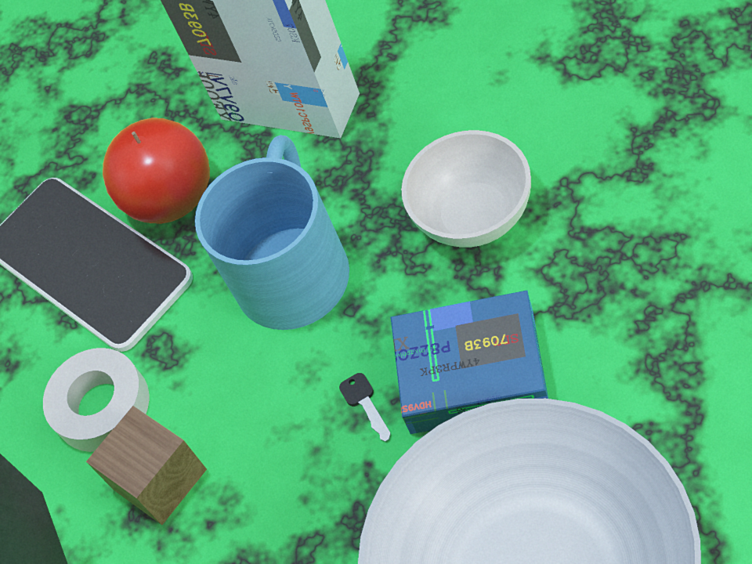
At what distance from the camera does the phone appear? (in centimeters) 96.8 centimetres
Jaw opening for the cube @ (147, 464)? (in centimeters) 6.0 centimetres
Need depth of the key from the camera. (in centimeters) 87.4 centimetres
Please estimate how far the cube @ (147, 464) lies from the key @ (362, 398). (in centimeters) 13.6 centimetres
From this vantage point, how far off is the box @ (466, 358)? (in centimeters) 84.7 centimetres
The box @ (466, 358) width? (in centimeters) 8.6 centimetres
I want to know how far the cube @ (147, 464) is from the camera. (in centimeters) 83.7 centimetres
